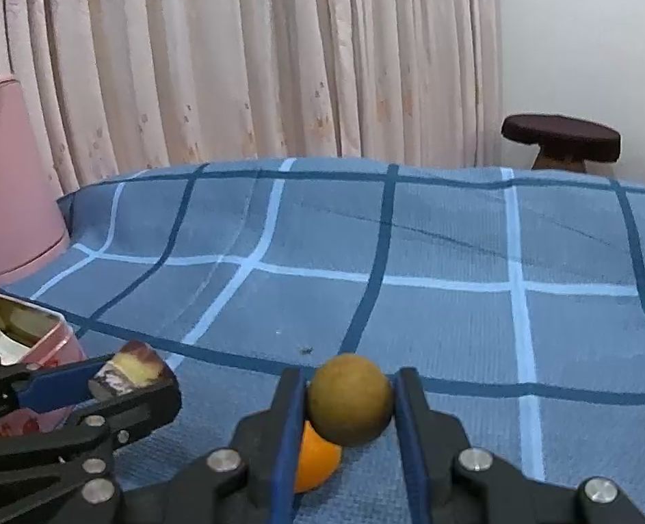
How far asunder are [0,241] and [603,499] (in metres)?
0.53

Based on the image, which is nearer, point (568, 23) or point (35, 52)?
point (35, 52)

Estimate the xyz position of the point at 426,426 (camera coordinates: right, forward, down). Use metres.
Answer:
(0.023, 0.088, 0.037)

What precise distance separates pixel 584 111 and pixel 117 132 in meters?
2.32

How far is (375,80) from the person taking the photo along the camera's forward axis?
158.2cm

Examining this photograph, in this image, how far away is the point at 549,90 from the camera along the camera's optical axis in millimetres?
2045

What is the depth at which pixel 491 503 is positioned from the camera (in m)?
0.06

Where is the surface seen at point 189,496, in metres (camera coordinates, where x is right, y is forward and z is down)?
(-0.025, 0.066, 0.043)

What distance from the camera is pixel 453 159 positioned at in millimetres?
2127

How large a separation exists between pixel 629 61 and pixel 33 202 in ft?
8.41

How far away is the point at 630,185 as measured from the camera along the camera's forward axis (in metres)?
0.30

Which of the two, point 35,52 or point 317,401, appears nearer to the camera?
point 317,401

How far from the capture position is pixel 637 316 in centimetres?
23.0

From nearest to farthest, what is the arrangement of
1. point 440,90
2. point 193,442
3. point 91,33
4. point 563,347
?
1. point 193,442
2. point 563,347
3. point 91,33
4. point 440,90

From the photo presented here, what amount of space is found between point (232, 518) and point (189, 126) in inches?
49.14

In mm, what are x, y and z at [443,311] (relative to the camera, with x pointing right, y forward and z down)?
(80, 269, 33)

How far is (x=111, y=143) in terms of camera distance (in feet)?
3.33

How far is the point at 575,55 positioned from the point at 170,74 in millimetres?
2110

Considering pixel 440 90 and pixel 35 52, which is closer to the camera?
pixel 35 52

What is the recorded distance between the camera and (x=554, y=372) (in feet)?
0.67

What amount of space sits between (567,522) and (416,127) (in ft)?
6.45

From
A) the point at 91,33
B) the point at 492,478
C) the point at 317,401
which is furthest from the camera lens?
the point at 91,33

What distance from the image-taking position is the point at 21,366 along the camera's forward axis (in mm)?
147
